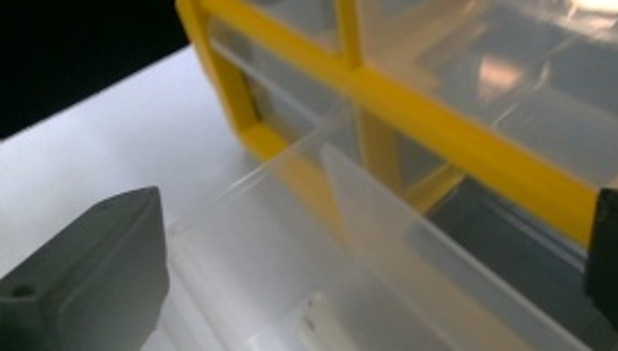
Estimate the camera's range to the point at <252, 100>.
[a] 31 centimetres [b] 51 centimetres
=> a
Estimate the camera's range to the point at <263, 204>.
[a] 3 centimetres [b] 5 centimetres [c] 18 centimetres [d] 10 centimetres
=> c
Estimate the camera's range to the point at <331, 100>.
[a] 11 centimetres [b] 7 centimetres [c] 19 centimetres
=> c
